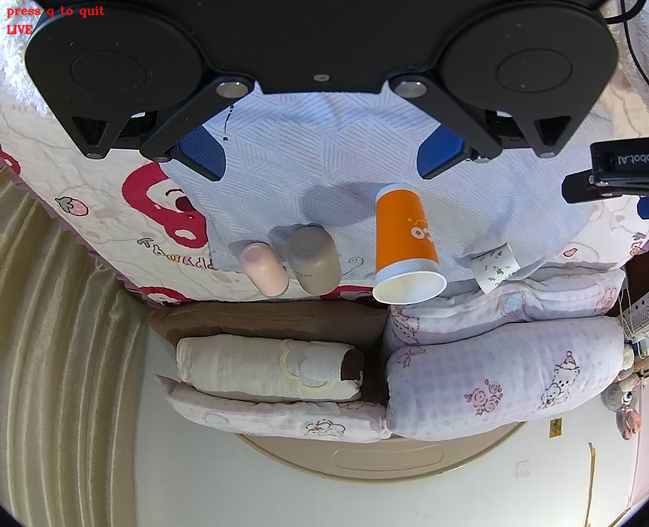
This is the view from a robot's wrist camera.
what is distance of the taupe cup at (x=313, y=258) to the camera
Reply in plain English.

The depth is 42.1 centimeters.

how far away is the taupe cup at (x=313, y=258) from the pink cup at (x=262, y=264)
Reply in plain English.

Roughly 9.9 centimeters.

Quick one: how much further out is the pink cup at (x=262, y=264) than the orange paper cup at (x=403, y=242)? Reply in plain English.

15.9 centimeters behind.

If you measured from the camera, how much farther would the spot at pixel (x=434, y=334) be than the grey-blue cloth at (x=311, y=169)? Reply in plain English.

22.7 centimeters.

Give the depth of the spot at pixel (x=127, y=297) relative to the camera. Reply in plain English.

111.8 centimeters.

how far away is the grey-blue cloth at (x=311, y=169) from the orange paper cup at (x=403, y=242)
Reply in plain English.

I'd say 13.7 centimeters.

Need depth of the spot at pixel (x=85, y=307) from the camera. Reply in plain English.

It's roughly 85.8 centimeters from the lens.

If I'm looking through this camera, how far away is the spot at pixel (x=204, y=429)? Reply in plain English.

Looks like 101.5 centimeters.

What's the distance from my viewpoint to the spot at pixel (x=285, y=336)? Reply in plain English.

72.2 centimeters or so.

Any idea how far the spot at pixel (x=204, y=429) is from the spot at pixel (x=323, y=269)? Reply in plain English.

Straight line: 106.0 centimeters.

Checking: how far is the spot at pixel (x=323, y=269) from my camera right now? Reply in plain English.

43.8 centimeters, roughly.

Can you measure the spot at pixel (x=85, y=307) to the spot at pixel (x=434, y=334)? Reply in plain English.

They're about 116.4 centimeters apart.

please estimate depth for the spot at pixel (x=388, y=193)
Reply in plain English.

That's 36.7 centimeters.

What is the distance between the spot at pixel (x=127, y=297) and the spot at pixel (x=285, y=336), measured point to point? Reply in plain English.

Close to 87.2 centimeters.

